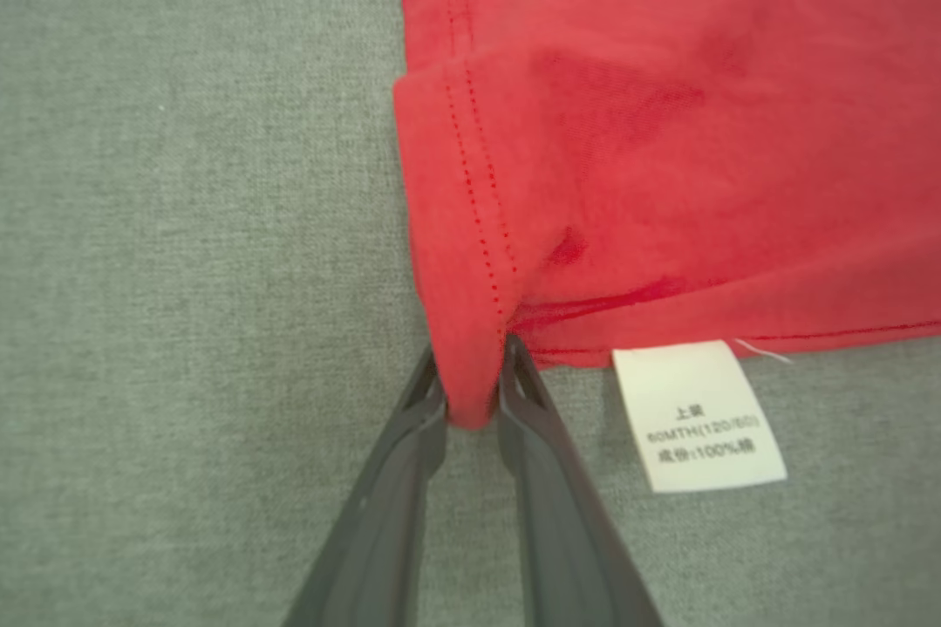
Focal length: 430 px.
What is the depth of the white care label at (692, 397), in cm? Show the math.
Physical size ≈ 3.1 cm
Opposite edges: (677, 345), (720, 488)
Apparent size = √((720 - 677)² + (488 - 345)²) = 149 px
Distance = focal length · physical size / apparent size = 430 · 3.1 / 149 = 8.9 cm
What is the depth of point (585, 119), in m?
0.101
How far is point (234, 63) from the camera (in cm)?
10.7
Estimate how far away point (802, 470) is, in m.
0.099
